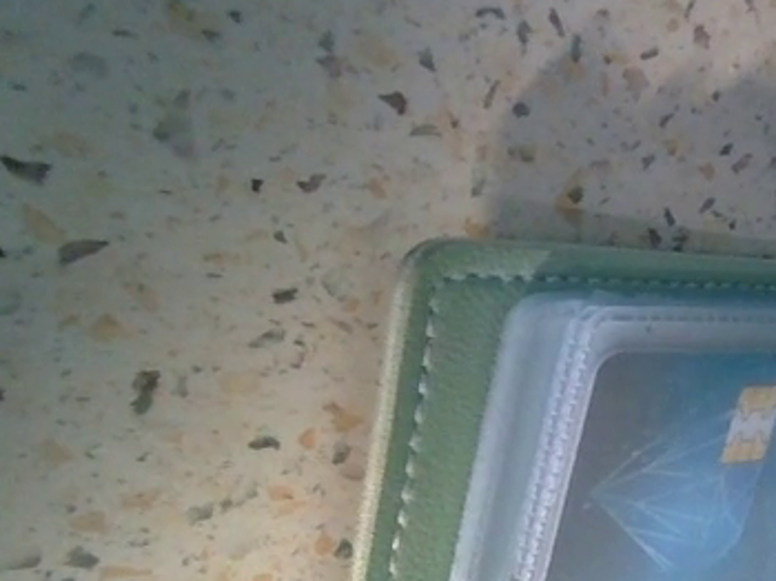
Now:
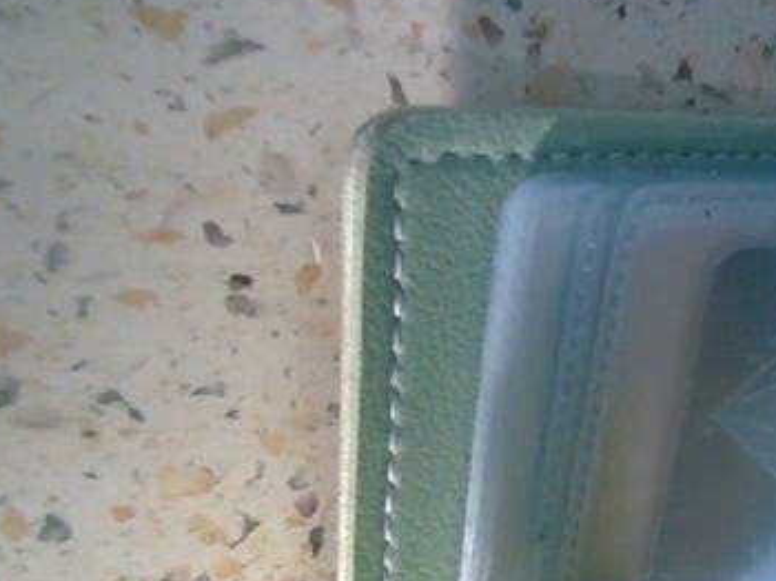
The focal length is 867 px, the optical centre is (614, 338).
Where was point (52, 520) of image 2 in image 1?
[341, 541]
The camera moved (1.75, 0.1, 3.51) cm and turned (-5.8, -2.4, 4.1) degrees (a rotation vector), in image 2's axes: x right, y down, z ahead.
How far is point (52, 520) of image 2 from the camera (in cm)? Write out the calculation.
In image 1: (341, 541)
Lens distortion: too large to triangulate
Depth ≈ 6.5 cm
